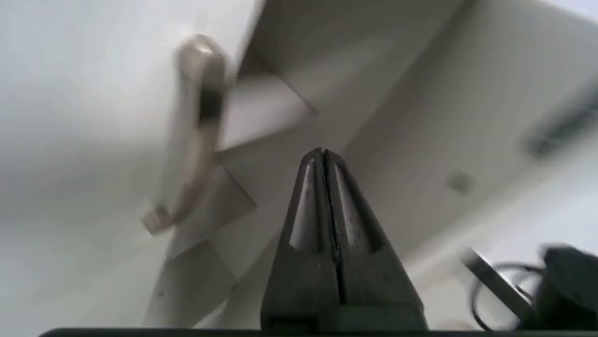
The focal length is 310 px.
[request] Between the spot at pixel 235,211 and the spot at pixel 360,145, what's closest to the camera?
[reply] the spot at pixel 360,145
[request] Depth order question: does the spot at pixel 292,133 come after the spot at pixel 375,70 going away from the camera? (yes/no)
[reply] yes
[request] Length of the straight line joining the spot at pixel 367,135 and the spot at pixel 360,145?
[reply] 0.018 m
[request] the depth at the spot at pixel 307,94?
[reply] 0.394 m
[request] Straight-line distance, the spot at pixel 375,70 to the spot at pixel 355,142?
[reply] 0.090 m
